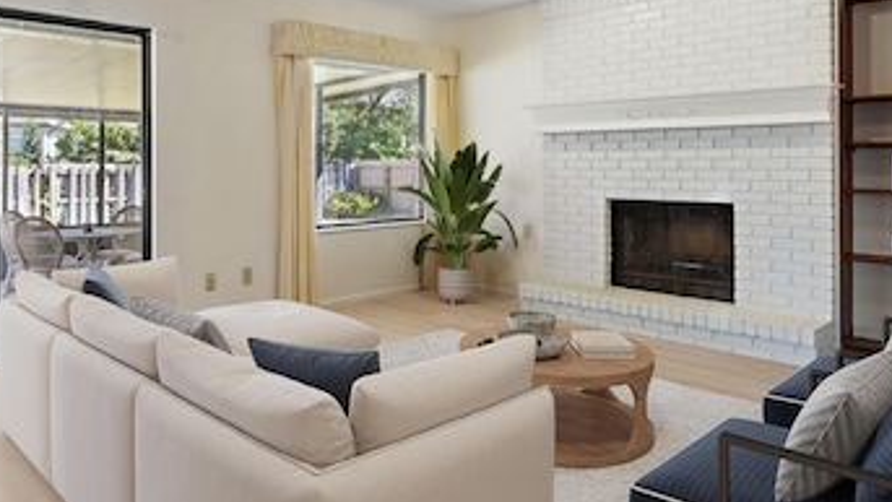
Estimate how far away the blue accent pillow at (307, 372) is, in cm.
178.0
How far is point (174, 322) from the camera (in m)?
2.40
